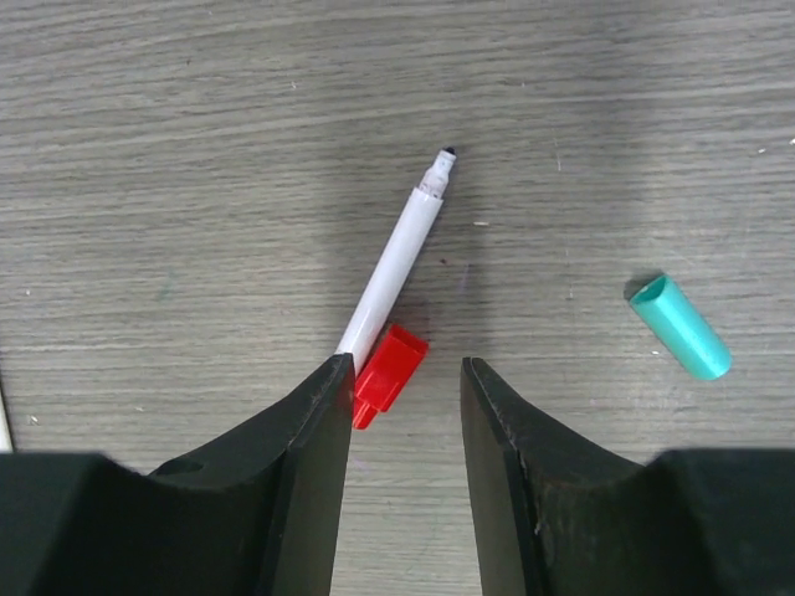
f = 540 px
Tip to tip, the teal cap seen at (660, 303) measures about 3.2 cm.
The teal cap seen at (660, 303) is approximately 1.2 cm in width.
